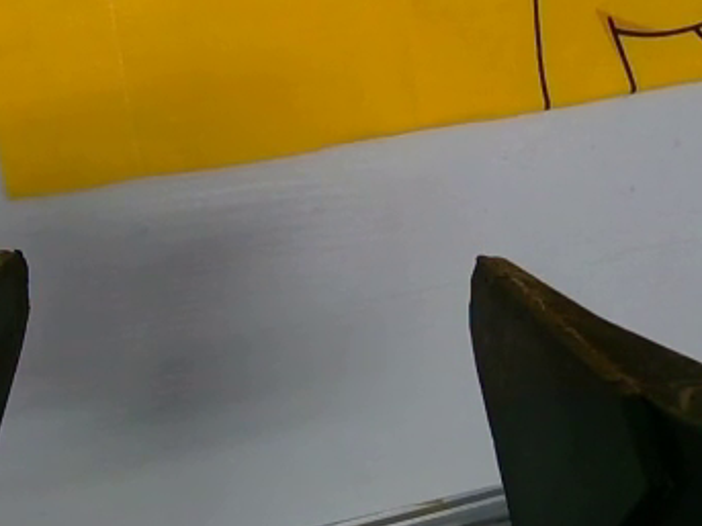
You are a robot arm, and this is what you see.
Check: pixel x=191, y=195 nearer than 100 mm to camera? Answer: no
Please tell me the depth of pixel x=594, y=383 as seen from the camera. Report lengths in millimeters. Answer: 95 mm
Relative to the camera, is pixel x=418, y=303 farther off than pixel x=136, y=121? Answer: yes
